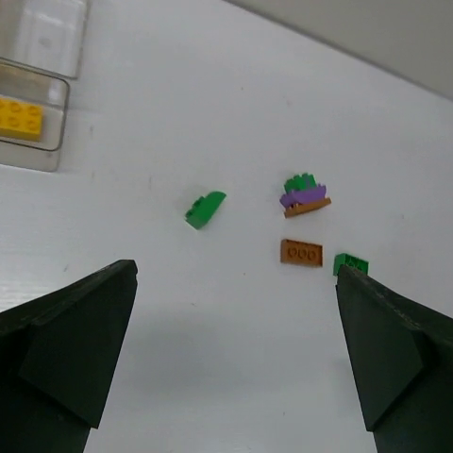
> Which piece, right or left, would the yellow brick at 3,114 land in if the picture were sliced top to bottom at a point between the yellow brick at 3,114 and the green sloped brick at 205,209? Return JSON.
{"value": "left"}
> Which side of the yellow brick at 3,114 would you tap to send it away from the middle of the picture, right or left? Return JSON.
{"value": "right"}
> If a caption for this image read 'the green sloped brick at 205,209 is on the right, the flat brown brick at 300,253 is on the left', would the caption contain an error? Return JSON.
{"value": "yes"}
> A scan reads the image's pixels row by row starting from the bottom. Which does it reach first, the flat brown brick at 300,253 or the yellow brick at 3,114? Return JSON.
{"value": "the flat brown brick"}
